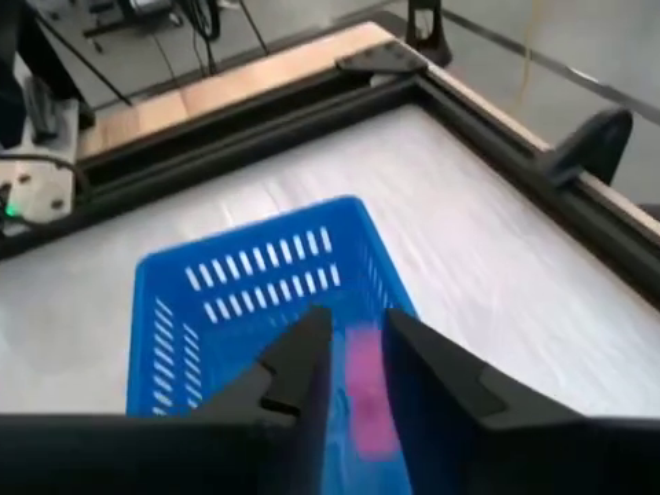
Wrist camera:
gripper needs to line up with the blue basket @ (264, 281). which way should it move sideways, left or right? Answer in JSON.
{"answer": "left"}

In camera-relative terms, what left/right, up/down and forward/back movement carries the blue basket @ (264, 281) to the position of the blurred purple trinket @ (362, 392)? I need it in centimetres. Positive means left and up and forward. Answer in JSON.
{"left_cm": -5.1, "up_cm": -5.4, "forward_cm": -2.1}

